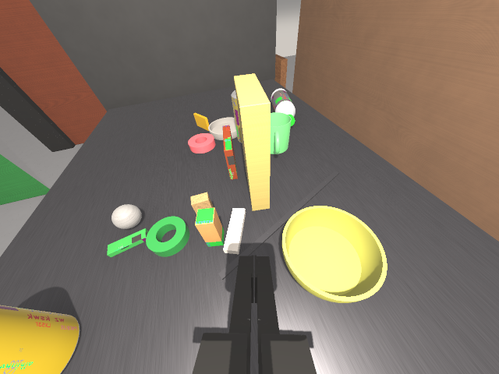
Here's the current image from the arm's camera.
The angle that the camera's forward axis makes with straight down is 43°.
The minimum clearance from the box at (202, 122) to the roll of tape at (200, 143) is 4.5 centimetres.
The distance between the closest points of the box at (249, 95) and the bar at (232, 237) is 1.2 centimetres.
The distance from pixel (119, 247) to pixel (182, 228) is 10.2 centimetres.
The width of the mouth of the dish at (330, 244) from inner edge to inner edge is 11.2 centimetres.
